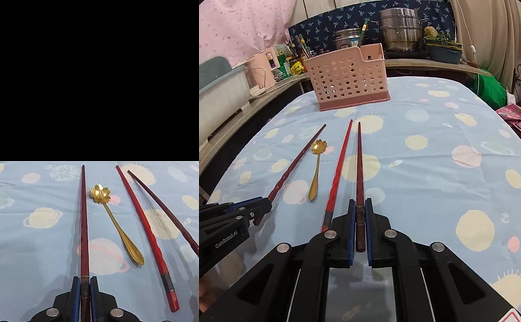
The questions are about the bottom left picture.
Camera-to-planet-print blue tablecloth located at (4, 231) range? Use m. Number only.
0.161
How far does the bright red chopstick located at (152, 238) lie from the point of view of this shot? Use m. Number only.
0.180
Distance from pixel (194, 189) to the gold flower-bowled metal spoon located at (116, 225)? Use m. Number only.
0.204
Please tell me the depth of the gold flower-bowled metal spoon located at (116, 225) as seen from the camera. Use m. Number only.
0.188
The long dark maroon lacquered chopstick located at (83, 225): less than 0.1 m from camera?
No.
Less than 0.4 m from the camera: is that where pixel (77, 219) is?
Yes.
